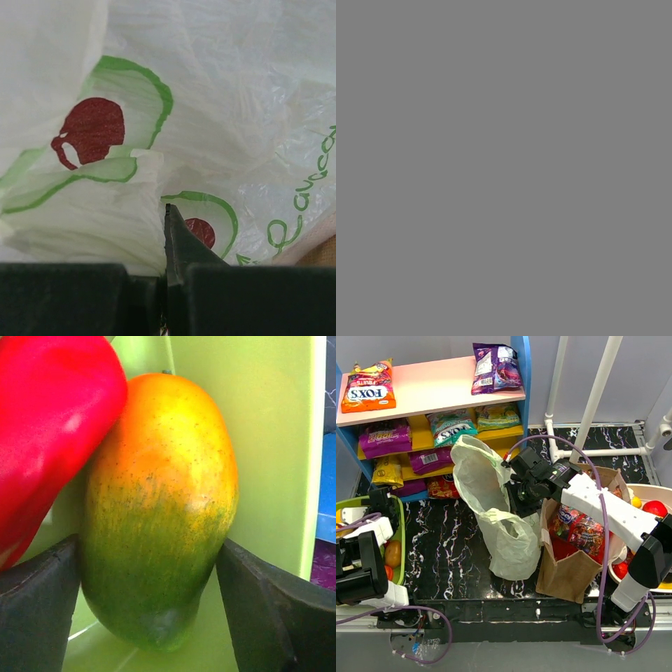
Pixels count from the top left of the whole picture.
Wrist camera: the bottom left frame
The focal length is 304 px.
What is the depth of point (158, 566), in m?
0.11
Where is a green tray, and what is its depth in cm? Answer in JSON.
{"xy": [274, 441], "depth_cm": 11.8}
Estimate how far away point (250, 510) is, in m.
0.13
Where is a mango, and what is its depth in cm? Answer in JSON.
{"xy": [159, 511], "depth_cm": 10.7}
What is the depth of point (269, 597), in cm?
8.2
